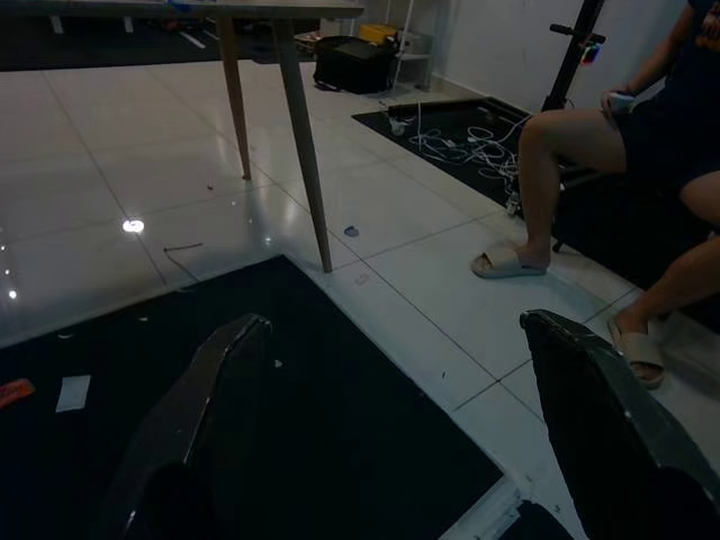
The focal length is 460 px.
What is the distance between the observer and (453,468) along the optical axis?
854mm

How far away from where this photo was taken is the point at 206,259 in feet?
4.01

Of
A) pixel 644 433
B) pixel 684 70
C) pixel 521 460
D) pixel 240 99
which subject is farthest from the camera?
pixel 240 99

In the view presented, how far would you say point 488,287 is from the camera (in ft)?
4.23

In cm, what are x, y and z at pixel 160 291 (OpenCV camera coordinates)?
(-48.5, 5.9, 110.3)

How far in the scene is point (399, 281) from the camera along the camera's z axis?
125.5cm

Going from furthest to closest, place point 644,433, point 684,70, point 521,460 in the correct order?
point 684,70 → point 521,460 → point 644,433

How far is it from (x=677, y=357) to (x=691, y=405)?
0.517 feet

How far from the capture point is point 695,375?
1.15m

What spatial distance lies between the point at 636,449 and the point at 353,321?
1.05 meters

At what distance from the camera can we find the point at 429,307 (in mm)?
1189

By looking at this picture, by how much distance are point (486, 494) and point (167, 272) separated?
2.890 feet

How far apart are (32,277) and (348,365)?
2.554 feet

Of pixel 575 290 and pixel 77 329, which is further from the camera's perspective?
pixel 575 290

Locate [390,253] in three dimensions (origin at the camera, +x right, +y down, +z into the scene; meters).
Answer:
(0.081, -0.040, 1.349)

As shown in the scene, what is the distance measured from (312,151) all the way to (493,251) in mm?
604

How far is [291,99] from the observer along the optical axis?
1002 millimetres

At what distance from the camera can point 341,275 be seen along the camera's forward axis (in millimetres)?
1242

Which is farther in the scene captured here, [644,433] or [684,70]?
[684,70]

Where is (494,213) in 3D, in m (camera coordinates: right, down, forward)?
(0.463, -0.191, 1.627)

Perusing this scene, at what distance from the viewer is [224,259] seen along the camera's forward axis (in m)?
1.23

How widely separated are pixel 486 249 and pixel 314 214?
1.934 feet

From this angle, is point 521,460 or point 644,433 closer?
point 644,433
